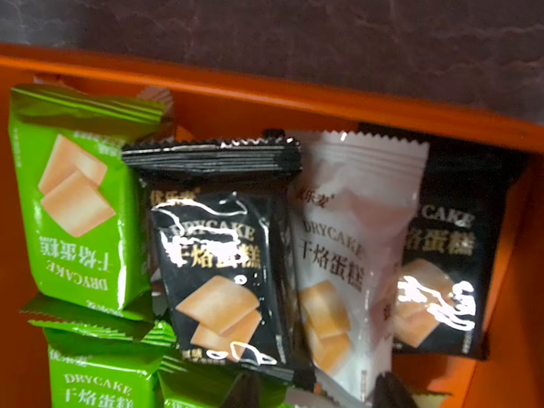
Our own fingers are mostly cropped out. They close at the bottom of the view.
How far must the arm move sideways so the gripper is aligned with the black packet at (215, 185)? Use cm. Use a full sentence.
Answer: In the left-right direction, the black packet at (215, 185) is displaced from the claw by 3.1 centimetres left.
Looking at the wrist camera feed, what's the up/down separation between the black packet at (215, 185) and the gripper's pointing line? Use cm. Use a full sentence.
Answer: According to the wrist camera, the black packet at (215, 185) sits relative to the claw's center line at 4.2 centimetres up.
Figure out the distance from the fingertips to the white packet at (354, 192). Use cm. Use a full sentence.
Answer: The distance separating the white packet at (354, 192) from the fingertips is 5.4 centimetres.
